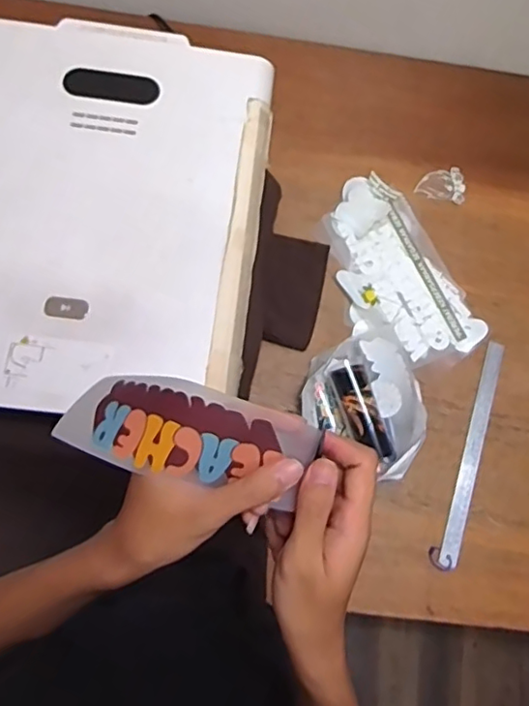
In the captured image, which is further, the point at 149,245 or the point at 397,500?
the point at 397,500

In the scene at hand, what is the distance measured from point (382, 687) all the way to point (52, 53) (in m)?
1.572

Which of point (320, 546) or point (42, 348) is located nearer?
point (320, 546)

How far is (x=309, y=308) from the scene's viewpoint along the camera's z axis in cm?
87.6

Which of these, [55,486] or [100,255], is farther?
[55,486]

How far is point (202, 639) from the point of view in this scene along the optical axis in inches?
24.28

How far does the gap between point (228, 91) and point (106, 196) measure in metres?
0.214

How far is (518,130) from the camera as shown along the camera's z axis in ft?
3.264

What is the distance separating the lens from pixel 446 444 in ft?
2.809

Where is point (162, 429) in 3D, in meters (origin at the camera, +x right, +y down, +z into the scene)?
(-0.059, 0.045, 0.347)

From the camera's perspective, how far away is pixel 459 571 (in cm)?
82.3

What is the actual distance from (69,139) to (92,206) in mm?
93

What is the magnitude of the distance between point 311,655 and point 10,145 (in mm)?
657

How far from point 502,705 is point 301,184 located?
144.5 cm

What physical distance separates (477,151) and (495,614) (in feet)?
2.380

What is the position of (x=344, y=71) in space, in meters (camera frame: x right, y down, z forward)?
(0.145, -0.508, 1.025)

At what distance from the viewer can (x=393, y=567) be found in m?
0.820

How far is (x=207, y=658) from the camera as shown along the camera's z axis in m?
0.617

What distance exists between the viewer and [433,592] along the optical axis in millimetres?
816

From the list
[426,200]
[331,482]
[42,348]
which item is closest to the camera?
[331,482]

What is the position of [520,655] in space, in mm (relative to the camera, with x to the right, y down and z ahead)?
(686, 805, 1583)

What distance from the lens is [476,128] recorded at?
995mm

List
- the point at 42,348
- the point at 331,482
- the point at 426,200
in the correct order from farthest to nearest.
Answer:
the point at 426,200 > the point at 42,348 > the point at 331,482
